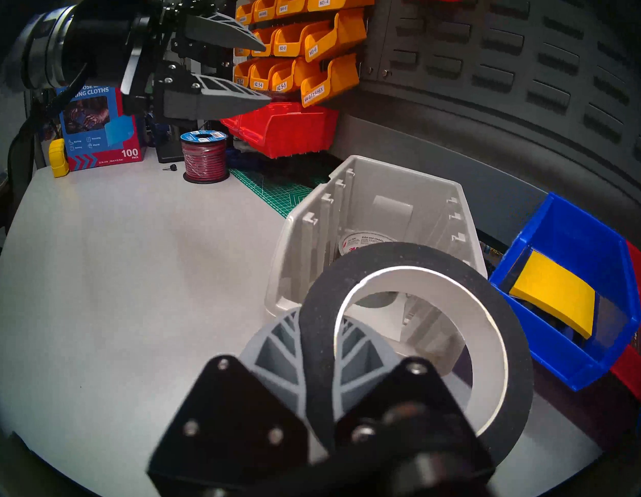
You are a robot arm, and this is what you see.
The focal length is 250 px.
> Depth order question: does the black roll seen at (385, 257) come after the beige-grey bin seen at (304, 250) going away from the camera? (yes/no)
No.
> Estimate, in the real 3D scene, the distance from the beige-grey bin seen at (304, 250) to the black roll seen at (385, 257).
I get 99 millimetres.
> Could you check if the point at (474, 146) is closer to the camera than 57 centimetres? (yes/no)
Yes.
